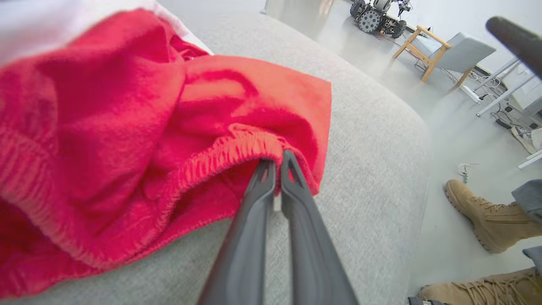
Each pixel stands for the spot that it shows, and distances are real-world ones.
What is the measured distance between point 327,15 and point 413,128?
101.79 inches

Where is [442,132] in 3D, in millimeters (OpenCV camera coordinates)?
(1058, -79, 1240)

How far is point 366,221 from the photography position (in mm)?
185

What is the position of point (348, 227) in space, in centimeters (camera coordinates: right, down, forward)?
(6.5, 7.0, 17.3)

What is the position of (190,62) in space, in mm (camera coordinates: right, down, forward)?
(-54, -56, 138)

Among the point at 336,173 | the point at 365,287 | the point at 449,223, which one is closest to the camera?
the point at 365,287

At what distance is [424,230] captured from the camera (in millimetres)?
669

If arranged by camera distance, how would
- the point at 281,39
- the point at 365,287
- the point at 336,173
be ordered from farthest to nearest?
the point at 281,39 > the point at 336,173 > the point at 365,287

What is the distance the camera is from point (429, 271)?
577mm

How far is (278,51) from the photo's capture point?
1.102ft

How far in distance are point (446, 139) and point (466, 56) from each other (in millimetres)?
1054

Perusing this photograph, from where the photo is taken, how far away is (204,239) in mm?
125

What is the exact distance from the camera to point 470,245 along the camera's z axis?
2.246ft

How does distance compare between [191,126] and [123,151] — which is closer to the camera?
[123,151]

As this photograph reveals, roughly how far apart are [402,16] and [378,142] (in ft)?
10.228

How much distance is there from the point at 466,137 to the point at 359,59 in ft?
3.157

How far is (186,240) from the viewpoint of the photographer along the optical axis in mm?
121

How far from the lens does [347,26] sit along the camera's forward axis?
229.8 cm

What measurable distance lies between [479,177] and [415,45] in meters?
1.344

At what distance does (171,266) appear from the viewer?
11.1 centimetres

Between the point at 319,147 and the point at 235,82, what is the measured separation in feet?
0.215

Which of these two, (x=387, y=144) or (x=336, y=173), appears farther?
(x=387, y=144)
